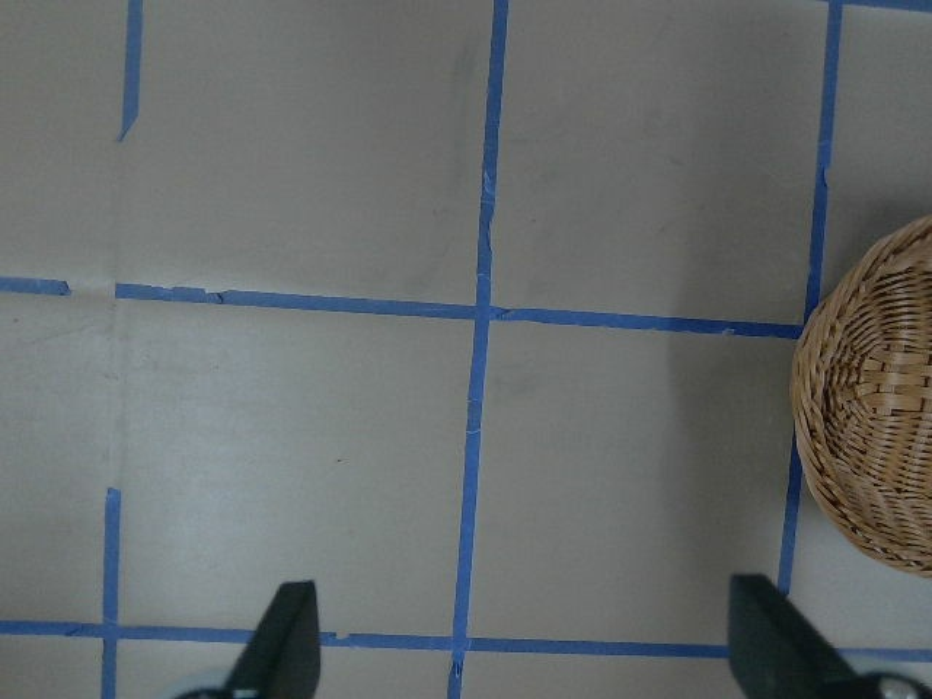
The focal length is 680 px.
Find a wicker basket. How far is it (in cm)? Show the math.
Pixel: (862, 363)
Opposite edges: (862, 259), (862, 551)
Apparent size = 551 - 259 = 292 px
Physical size: about 18.5 cm
Depth = focal length * physical size / apparent size = 680 * 18.5 / 292 = 43.1 cm
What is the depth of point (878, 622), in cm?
50.7
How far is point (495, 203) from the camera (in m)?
0.470
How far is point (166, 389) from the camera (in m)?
0.465
